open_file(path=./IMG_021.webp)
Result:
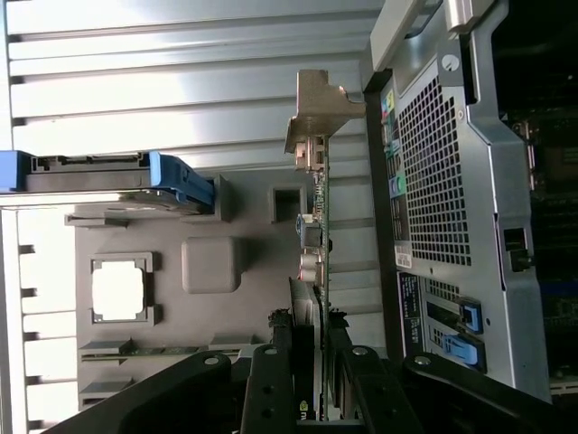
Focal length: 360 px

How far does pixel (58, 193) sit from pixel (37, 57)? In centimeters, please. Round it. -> 25 cm
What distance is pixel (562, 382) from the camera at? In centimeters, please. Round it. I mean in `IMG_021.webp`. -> 30 cm
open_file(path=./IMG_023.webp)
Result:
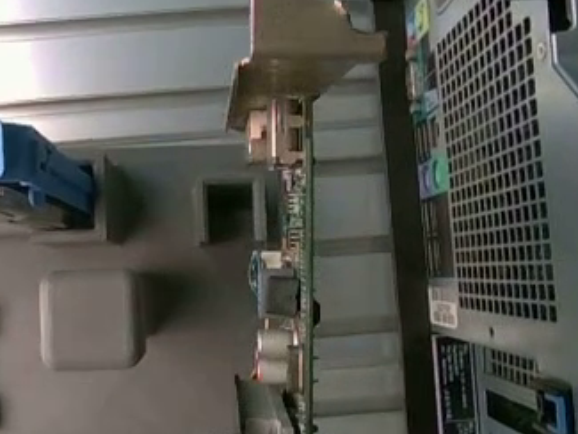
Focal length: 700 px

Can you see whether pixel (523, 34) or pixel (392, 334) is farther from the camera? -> pixel (392, 334)
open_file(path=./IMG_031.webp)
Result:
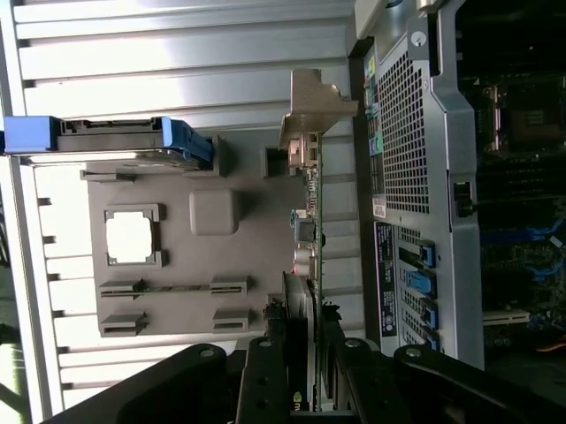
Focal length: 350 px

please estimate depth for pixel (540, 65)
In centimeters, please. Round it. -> 34 cm
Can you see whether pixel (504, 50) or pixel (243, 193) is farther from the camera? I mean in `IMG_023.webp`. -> pixel (243, 193)
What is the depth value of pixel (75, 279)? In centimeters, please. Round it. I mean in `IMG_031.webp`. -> 37 cm
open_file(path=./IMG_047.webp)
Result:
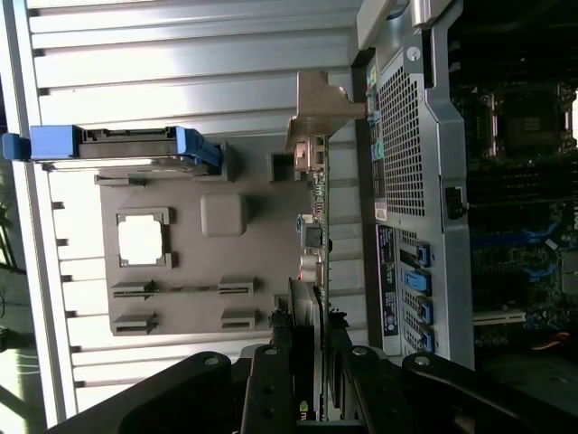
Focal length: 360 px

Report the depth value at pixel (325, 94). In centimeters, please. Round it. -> 12 cm
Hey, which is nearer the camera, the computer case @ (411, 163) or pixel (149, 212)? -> the computer case @ (411, 163)
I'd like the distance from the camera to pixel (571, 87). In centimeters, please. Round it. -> 36 cm
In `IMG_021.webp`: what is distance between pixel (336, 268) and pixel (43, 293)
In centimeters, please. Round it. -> 27 cm
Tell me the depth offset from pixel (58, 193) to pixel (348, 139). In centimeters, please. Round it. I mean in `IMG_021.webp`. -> 16 cm
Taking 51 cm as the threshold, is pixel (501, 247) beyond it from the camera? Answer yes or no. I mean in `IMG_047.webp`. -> no
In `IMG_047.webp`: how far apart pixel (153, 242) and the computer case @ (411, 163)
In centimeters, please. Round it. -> 26 cm
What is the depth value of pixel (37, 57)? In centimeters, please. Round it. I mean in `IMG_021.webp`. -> 34 cm
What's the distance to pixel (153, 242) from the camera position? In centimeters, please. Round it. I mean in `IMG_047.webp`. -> 36 cm
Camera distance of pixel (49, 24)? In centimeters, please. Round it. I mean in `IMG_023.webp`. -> 35 cm
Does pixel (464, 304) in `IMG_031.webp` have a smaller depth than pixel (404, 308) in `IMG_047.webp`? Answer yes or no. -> yes
